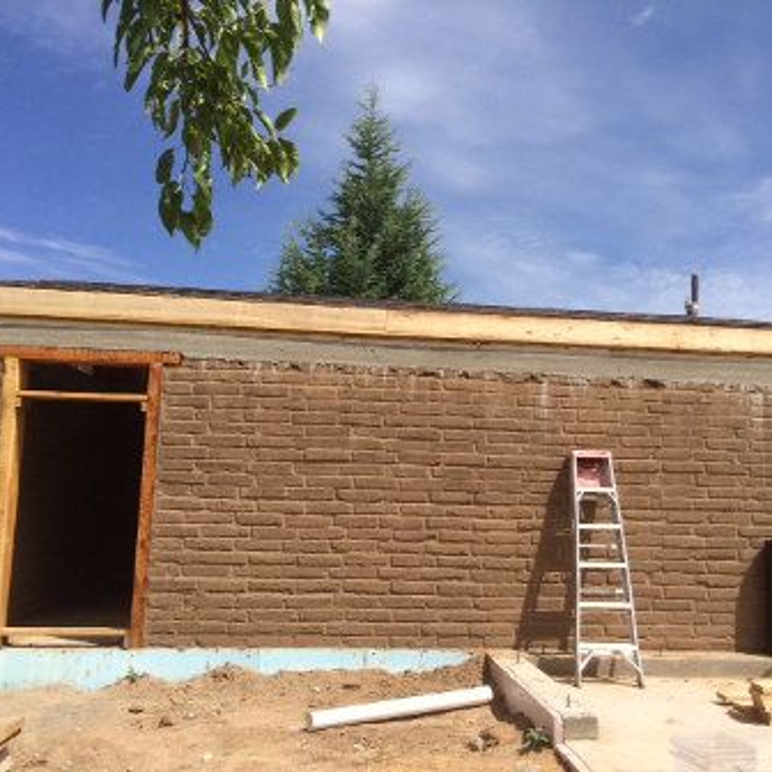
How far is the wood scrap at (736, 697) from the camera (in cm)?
685.2
